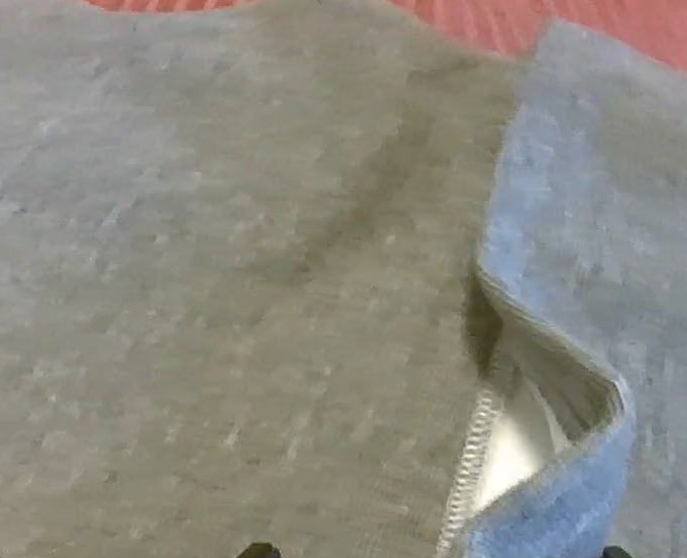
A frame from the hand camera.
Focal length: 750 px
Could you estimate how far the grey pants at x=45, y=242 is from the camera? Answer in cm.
17.6
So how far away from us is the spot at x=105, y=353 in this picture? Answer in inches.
6.3
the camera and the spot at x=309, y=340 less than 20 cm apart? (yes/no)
Yes
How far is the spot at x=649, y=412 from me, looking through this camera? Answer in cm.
15.4
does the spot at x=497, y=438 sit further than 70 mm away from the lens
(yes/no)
Yes
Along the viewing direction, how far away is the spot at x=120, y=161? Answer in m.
0.194
